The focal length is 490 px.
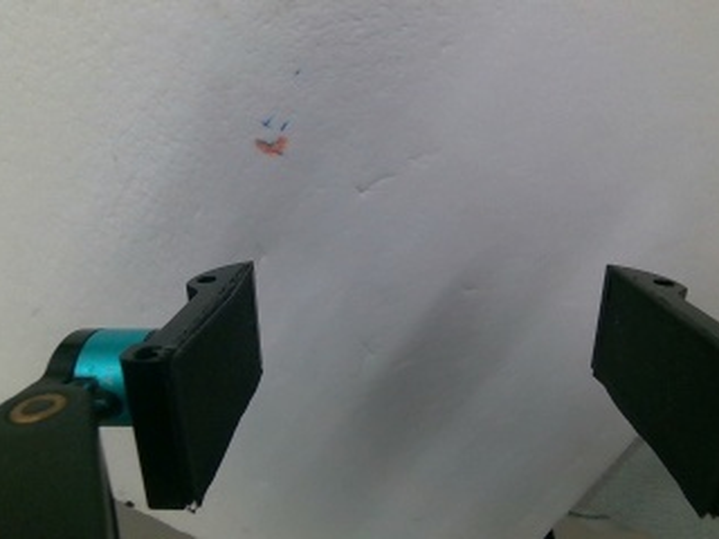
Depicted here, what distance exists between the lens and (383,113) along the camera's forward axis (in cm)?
13.8

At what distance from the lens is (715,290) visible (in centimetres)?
13.7

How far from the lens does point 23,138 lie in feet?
0.498

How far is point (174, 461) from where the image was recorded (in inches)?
2.80

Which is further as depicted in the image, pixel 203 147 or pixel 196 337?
pixel 203 147

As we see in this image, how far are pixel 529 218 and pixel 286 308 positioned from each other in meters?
0.077

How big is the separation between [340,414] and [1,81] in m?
0.144

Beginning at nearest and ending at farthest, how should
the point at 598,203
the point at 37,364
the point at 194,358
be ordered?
the point at 194,358 < the point at 598,203 < the point at 37,364

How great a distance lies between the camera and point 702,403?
7.1cm

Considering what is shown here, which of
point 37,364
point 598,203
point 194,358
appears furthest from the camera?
point 37,364

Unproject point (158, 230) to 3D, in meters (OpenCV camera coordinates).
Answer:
(-0.062, -0.012, 0.152)

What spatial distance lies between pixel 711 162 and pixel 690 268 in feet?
0.098

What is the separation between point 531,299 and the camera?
0.143m

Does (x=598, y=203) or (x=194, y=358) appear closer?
(x=194, y=358)

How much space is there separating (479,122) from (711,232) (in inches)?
2.88

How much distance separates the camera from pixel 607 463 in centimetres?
15.0

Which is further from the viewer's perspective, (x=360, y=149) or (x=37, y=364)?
(x=37, y=364)

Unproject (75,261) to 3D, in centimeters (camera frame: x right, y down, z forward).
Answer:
(-9.0, -0.2, 15.7)

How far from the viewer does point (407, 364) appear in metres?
0.151

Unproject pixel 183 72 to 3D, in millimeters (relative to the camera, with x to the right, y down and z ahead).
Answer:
(-51, -57, 143)

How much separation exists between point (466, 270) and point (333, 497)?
0.286 ft

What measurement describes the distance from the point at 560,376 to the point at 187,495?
114mm

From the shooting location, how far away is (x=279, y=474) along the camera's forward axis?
16.2cm
